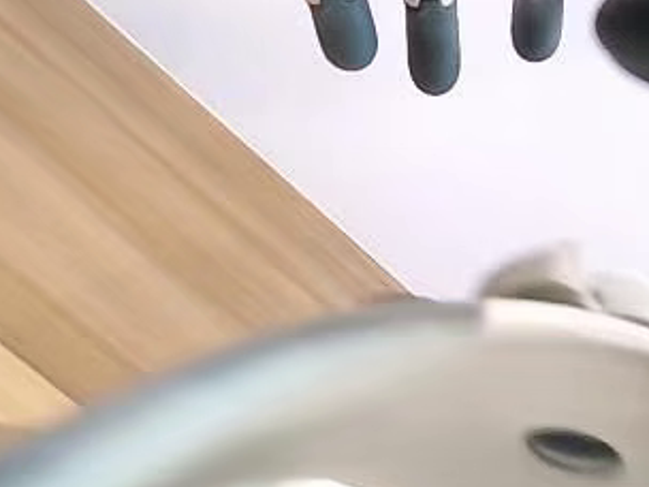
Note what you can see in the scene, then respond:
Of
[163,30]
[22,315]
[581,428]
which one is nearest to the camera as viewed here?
[581,428]

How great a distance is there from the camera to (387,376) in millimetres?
89

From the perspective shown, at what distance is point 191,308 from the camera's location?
152mm

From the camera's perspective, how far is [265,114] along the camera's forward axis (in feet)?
0.67

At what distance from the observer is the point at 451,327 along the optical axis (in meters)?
0.09

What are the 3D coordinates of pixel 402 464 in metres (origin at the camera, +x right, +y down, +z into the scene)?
(0.012, 0.034, 0.103)

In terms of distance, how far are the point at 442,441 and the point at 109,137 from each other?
0.330 ft

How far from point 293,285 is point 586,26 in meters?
0.16

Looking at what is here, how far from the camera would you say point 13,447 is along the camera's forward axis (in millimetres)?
122

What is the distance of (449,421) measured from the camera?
0.09 m

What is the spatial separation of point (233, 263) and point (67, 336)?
3.5cm

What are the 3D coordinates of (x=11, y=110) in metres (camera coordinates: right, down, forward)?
(-0.064, -0.029, 0.148)

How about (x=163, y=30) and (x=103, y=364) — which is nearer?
(x=103, y=364)

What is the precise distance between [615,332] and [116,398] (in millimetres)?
86

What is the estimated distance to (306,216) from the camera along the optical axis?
0.546ft

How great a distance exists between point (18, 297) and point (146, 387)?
0.04 m

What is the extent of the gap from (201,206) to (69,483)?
67 millimetres

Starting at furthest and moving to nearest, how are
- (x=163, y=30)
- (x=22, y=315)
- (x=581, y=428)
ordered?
(x=163, y=30) → (x=22, y=315) → (x=581, y=428)

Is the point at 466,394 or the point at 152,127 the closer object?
the point at 466,394

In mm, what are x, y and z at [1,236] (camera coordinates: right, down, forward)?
(-63, -2, 144)

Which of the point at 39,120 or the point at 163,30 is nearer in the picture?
the point at 39,120

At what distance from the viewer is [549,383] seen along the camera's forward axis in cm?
8.5

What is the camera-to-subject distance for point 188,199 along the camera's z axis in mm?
156
